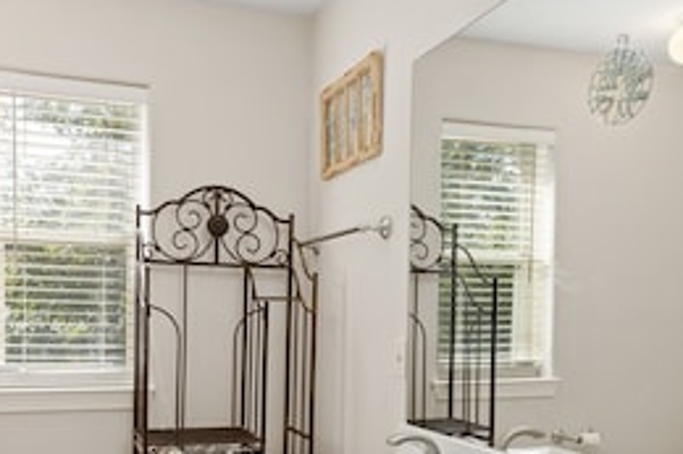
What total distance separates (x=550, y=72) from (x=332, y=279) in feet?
4.27

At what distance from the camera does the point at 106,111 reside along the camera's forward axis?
9.41 feet

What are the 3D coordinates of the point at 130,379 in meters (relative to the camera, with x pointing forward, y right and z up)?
(2.77, -0.84, -0.60)

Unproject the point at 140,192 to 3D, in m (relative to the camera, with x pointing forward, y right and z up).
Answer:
(2.87, -0.80, 0.12)

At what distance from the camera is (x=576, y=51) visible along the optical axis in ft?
5.59

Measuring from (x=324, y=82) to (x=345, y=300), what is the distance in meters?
0.92

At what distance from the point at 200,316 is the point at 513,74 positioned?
155 centimetres

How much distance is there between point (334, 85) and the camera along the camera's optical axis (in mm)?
2874

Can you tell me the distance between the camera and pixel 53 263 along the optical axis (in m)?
2.72

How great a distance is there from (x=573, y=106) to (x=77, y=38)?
194 cm

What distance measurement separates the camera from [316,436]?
283 centimetres

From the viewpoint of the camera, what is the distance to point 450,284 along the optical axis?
2027 millimetres

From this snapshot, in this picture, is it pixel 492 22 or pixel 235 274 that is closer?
pixel 492 22

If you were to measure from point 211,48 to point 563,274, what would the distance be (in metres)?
1.87

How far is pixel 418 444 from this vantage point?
2028mm

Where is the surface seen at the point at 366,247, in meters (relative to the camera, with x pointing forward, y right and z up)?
(2.54, 0.08, -0.09)

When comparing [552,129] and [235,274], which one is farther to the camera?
[235,274]

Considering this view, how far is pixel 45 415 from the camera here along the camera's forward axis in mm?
2620

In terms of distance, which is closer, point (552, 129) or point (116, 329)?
point (552, 129)

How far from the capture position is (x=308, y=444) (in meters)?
2.82

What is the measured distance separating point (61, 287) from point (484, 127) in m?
1.69
